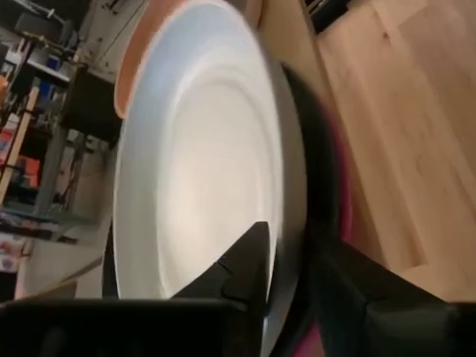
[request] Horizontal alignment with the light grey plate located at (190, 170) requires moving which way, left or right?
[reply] Left, that's it.
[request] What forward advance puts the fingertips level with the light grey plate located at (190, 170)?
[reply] 0.096 meters along the approach axis.
